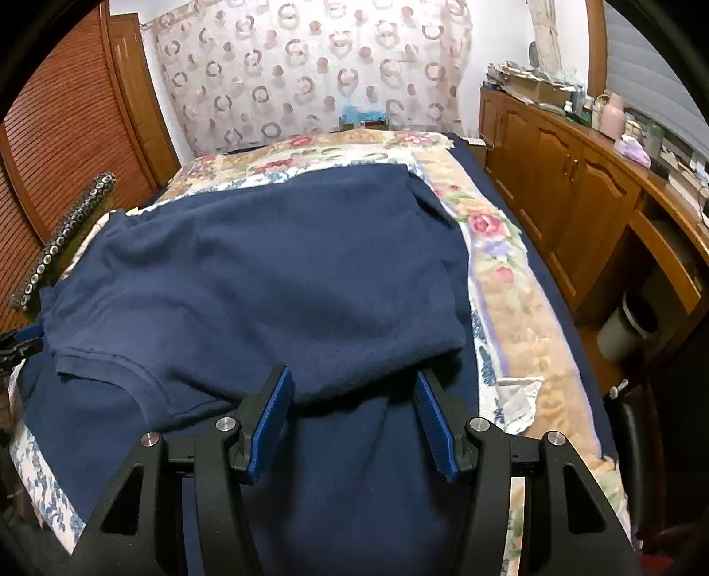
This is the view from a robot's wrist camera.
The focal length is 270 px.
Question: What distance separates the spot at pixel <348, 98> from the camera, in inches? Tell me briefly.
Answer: The z-distance from the camera to the spot at pixel <348, 98> is 58 in.

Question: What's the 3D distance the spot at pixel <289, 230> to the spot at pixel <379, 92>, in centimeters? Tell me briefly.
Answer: Going straight from the spot at pixel <289, 230> to the spot at pixel <379, 92> covers 188 cm.

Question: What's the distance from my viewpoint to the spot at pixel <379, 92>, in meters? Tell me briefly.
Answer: In camera coordinates, the spot at pixel <379, 92> has a depth of 1.44 m.

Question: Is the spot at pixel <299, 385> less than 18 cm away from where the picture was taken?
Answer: yes

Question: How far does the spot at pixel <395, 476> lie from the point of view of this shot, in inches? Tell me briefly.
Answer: In camera coordinates, the spot at pixel <395, 476> has a depth of 4 in.

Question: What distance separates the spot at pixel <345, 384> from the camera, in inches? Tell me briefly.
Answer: The range from the camera to the spot at pixel <345, 384> is 5 in.

